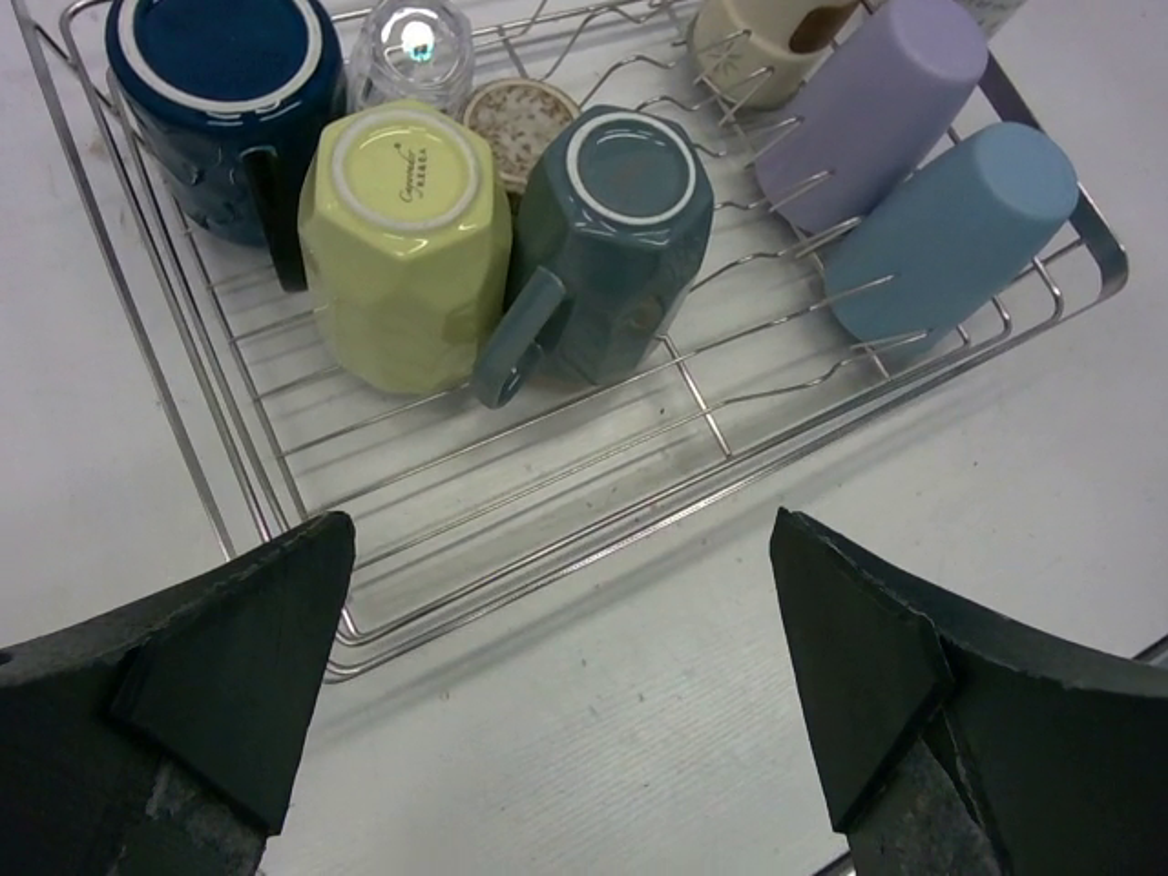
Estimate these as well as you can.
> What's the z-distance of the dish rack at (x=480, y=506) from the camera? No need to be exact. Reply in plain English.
It's roughly 0.35 meters from the lens.
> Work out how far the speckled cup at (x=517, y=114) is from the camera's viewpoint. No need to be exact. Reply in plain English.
It's 0.34 meters away.
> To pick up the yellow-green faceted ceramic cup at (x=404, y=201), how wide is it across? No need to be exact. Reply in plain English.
roughly 0.07 meters
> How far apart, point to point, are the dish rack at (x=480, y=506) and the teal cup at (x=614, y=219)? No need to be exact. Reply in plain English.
0.16 meters
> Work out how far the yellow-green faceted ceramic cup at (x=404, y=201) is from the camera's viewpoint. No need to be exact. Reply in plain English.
Estimated at 0.24 meters.
